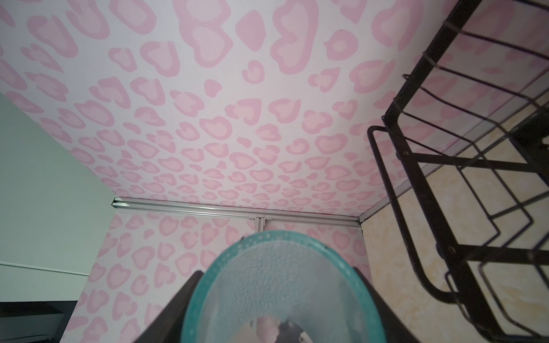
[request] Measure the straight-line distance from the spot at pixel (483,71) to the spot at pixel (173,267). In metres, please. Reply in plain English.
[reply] 0.887 m
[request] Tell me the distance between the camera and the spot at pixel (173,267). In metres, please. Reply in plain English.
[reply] Looks like 0.665 m.
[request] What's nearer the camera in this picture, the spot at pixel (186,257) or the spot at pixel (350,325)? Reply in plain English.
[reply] the spot at pixel (350,325)
